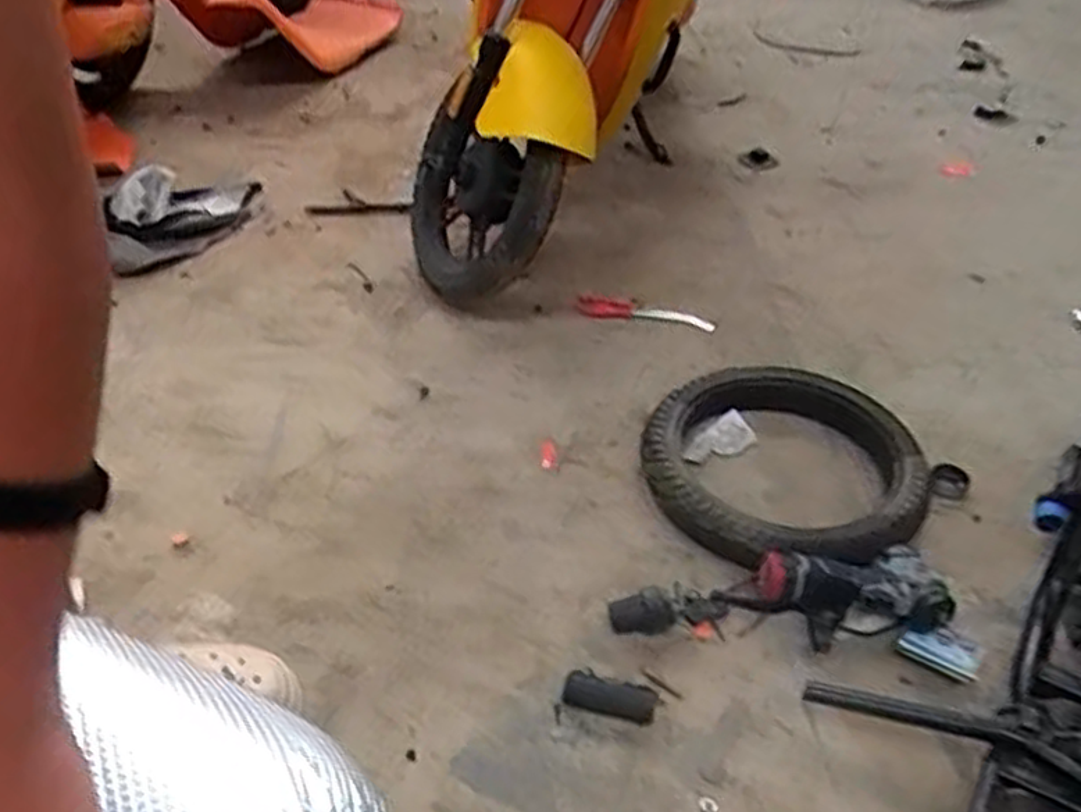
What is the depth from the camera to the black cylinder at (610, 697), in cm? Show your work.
Edges: (563, 685), (656, 709)
True size across the view: about 10.3 cm
Apparent size = sqrt((656 - 563)^2 + (709 - 685)^2) = 96 px
Focal length: about 890 px
Distance = focal length * true size / apparent size = 890 * 10.3 / 96 = 95.5 cm
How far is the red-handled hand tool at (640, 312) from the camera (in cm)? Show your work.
Edges: (575, 305), (714, 324)
True size across the view: about 23.1 cm
Apparent size = sqrt((714 - 575)^2 + (324 - 305)^2) = 140 px
Distance = focal length * true size / apparent size = 890 * 23.1 / 140 = 146.8 cm
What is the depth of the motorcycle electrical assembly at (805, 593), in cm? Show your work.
Edges: (608, 608), (954, 597)
True size across the view: about 39.7 cm
Apparent size = sqrt((954 - 608)^2 + (608 - 597)^2) = 346 px
Distance = focal length * true size / apparent size = 890 * 39.7 / 346 = 102.1 cm
